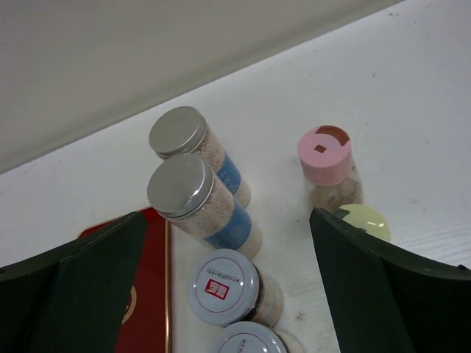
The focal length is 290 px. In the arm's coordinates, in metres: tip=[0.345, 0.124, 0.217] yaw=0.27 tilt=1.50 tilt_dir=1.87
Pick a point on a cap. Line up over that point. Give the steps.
Cap: pixel (223, 284)
Going straight down, the gripper lands at: (306, 299)
Gap right in the picture ≈ -0.049 m
Gap up in the picture ≈ -0.004 m
Picture right, in the arm's axes = (cos(yaw), sin(yaw)) = (cos(0.27), sin(0.27)) = (0.964, 0.267)
Picture up, in the arm's axes = (-sin(yaw), cos(yaw)) = (-0.267, 0.964)
Move = gap right * picture right + gap up * picture up = -0.049 * (0.964, 0.267) + (-0.004) * (-0.267, 0.964) = (-0.046, -0.017) m
Target = tip + move = (0.345, 0.124) + (-0.046, -0.017) = (0.299, 0.107) m
Distance to move = sqrt((-0.046)^2 + (-0.017)^2) = 0.049 m
Lined up before the move (within 0.02 m)? 0.049 >= 0.02, so no
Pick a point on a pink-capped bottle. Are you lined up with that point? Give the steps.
Pink-capped bottle: pixel (324, 147)
Going straight down, the gripper lands at: (306, 299)
Gap right in the picture ≈ 0.054 m
Gap up in the picture ≈ 0.100 m
Picture right, in the arm's axes = (cos(yaw), sin(yaw)) = (cos(0.27), sin(0.27)) = (0.964, 0.267)
Picture up, in the arm's axes = (-sin(yaw), cos(yaw)) = (-0.267, 0.964)
Move = gap right * picture right + gap up * picture up = 0.054 * (0.964, 0.267) + 0.100 * (-0.267, 0.964) = (0.025, 0.111) m
Target = tip + move = (0.345, 0.124) + (0.025, 0.111) = (0.370, 0.235) m
Distance to move = sqrt(0.025^2 + 0.111^2) = 0.114 m
Lined up (within 0.02 m)? 0.114 >= 0.02, so no
